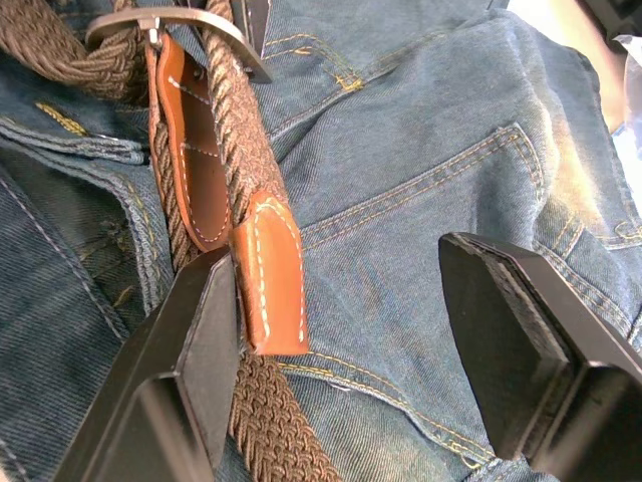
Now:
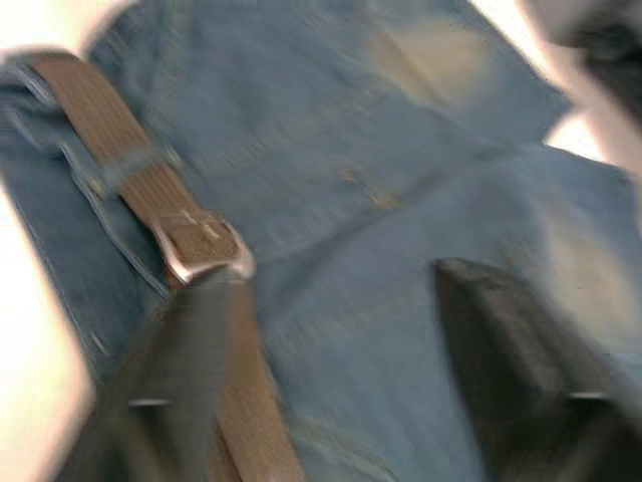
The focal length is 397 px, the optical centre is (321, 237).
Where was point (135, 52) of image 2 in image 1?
out of view
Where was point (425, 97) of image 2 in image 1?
out of view
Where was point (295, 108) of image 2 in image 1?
out of view
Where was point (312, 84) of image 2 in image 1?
out of view
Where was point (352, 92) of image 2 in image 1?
out of view
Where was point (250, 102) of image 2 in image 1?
out of view
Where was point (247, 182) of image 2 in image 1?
hidden
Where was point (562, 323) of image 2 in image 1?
on the gripper
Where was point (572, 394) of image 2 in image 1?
on the gripper
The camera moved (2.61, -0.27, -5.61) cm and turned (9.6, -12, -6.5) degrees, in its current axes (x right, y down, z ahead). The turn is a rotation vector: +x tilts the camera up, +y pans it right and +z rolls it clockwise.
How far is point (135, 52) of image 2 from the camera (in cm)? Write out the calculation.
In image 1: out of view, so can't triangulate
Estimated depth ≈ 24.1 cm
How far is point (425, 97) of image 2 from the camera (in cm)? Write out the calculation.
In image 1: out of view, so can't triangulate
Estimated depth ≈ 34.1 cm
